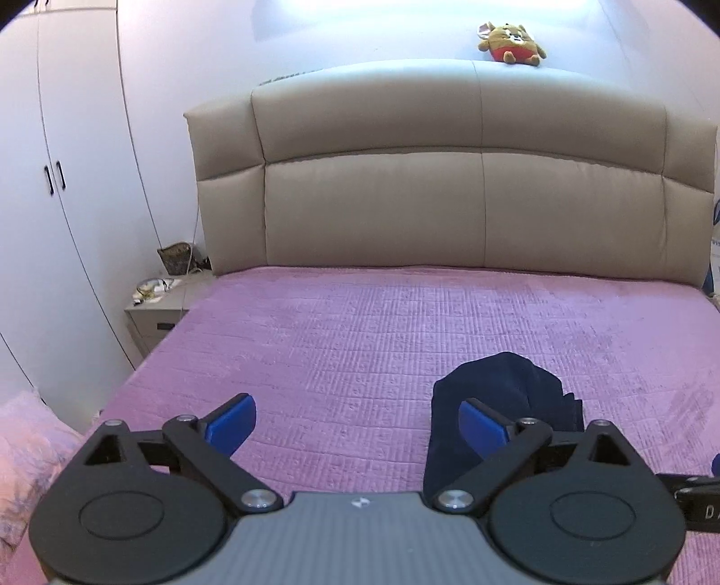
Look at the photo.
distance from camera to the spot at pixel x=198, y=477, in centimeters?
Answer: Looks like 6.8 centimeters.
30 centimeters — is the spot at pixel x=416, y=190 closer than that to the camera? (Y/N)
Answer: N.
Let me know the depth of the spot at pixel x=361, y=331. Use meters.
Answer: It's roughly 0.616 meters from the lens.
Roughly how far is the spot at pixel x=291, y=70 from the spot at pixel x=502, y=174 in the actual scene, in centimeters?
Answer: My estimate is 84.8 centimeters.
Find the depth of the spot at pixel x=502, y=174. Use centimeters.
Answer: Close to 71.3 centimeters.
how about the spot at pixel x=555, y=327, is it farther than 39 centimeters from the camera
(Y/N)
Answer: Y.
